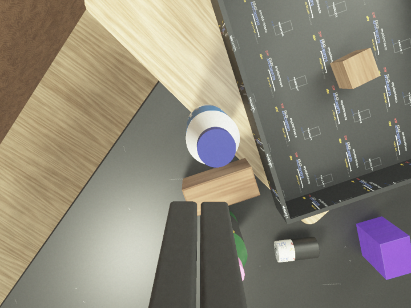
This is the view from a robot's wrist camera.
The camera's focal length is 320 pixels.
Input: Depth ordering question: the battery @ (x=296, y=249) in front of point (x=62, y=96) relative to the camera? (yes/no)
Output: Yes
Input: Say the depth of point (x=346, y=138). (in m) Just the number.
Output: 0.384
Input: Check the photo: how much farther is point (x=24, y=152) than the tray @ (x=307, y=101) in m? Just the number.
Output: 0.702
Input: how far away is point (x=113, y=303) from the camera in this shot
(in m) Just the number.
Output: 0.424
Input: How far away does the block @ (x=222, y=184) sit from the point where this was shot in m? Just the number.
Output: 0.347
